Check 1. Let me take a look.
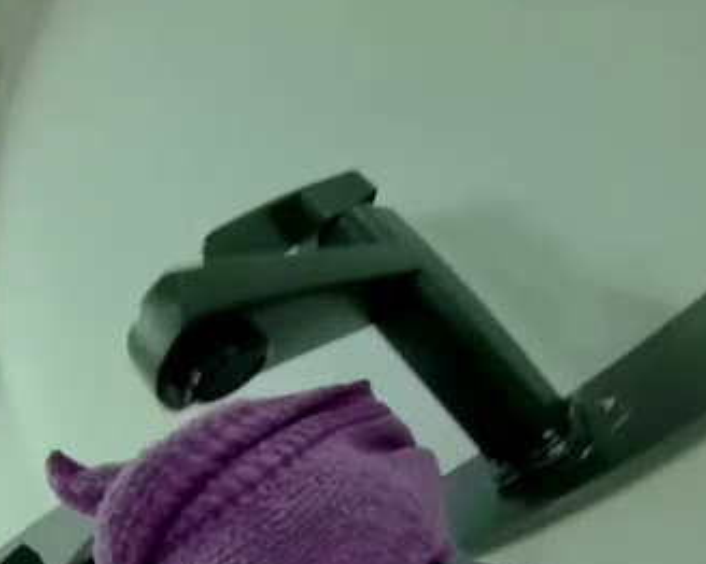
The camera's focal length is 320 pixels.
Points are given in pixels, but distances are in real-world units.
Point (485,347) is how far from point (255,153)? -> 250 mm
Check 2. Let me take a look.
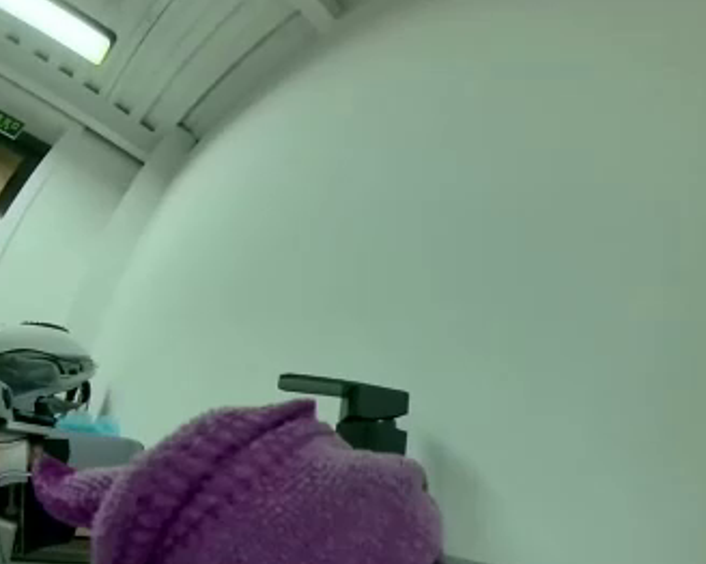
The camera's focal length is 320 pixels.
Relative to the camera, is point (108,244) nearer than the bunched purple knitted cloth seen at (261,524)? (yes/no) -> no
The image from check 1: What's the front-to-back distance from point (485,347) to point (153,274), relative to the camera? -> 235 mm
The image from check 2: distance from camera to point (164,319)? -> 834 mm
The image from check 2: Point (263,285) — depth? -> 546 mm
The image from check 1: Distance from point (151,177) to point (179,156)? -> 56 mm
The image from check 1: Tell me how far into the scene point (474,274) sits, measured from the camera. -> 200 mm
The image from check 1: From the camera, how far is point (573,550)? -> 148 mm
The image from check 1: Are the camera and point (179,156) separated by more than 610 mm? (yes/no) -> no
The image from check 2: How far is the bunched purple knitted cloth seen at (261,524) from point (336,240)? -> 431 mm
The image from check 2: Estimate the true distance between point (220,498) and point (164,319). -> 907 mm
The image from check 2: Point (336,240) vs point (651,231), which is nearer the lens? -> point (651,231)
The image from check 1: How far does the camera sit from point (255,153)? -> 285 mm
